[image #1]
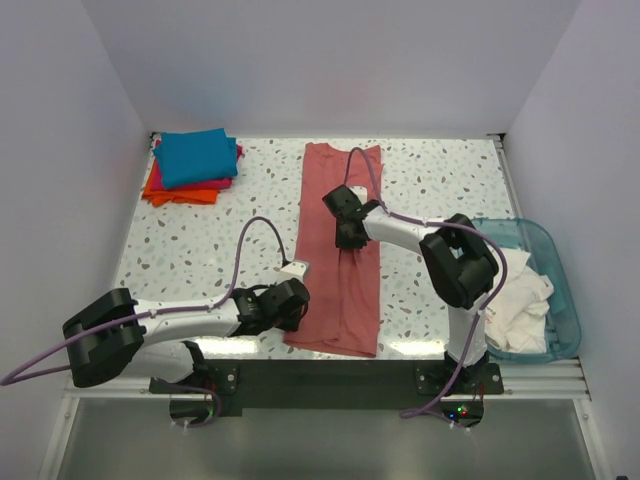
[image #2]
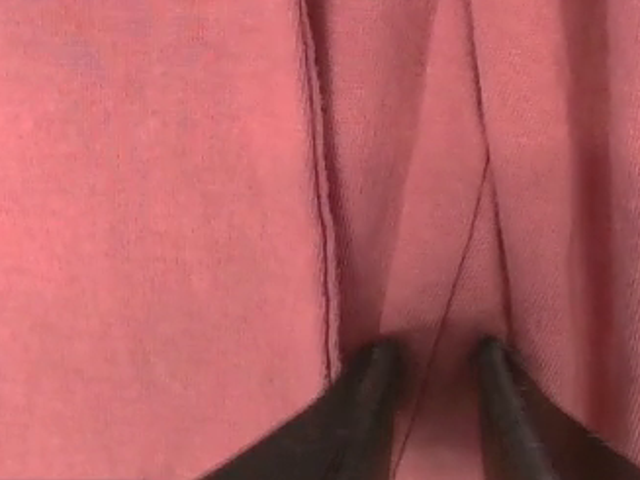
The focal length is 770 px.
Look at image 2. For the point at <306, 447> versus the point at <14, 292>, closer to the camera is the point at <306, 447>.
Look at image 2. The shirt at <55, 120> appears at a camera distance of fifteen centimetres.
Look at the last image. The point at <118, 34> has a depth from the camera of fourteen centimetres.
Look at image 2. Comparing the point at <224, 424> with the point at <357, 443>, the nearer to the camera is the point at <357, 443>.
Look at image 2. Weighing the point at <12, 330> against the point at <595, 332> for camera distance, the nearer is the point at <595, 332>.
